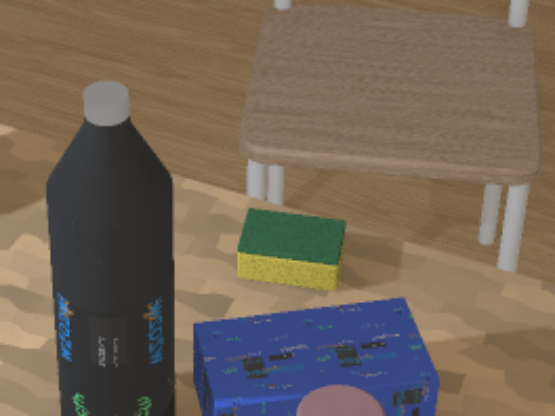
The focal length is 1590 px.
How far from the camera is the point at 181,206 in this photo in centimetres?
144.7

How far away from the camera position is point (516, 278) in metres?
1.388

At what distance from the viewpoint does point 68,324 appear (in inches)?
44.52

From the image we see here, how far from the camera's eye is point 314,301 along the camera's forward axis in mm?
1356

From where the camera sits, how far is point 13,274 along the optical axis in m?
1.368

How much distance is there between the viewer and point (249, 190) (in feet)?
7.793

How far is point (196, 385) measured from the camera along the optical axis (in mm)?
1261
